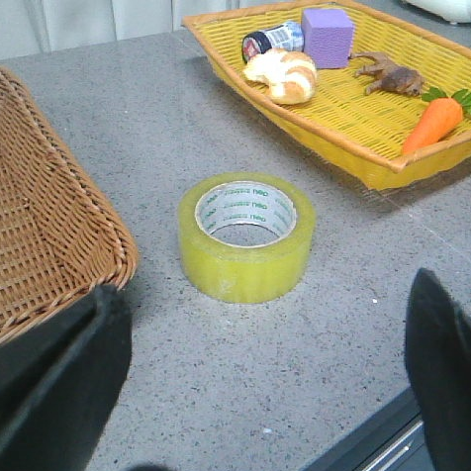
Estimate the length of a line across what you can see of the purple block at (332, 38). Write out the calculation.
Actual size ~ 6.7 cm
Opposite edges: (304, 38), (352, 38)
Apparent size = 352 - 304 = 48 px
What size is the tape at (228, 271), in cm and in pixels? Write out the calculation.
Actual size ~ 10.1 cm
Opposite edges: (179, 237), (311, 237)
Apparent size = 311 - 179 = 132 px
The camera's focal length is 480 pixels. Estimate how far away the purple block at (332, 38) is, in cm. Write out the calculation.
Distance from the camera = focal length * actual size / apparent size = 480 * 6.7 / 48 = 67.0 cm
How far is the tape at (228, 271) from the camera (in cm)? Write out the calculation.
Distance from the camera = focal length * actual size / apparent size = 480 * 10.1 / 132 = 36.7 cm
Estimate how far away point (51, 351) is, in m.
0.081
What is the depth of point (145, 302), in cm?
37.4
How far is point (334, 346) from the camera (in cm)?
36.0
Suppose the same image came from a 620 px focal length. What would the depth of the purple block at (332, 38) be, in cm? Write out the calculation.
Distance from the camera = focal length * actual size / apparent size = 620 * 6.7 / 48 = 86.5 cm
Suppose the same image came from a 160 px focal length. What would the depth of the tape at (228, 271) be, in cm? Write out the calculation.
Distance from the camera = focal length * actual size / apparent size = 160 * 10.1 / 132 = 12.2 cm
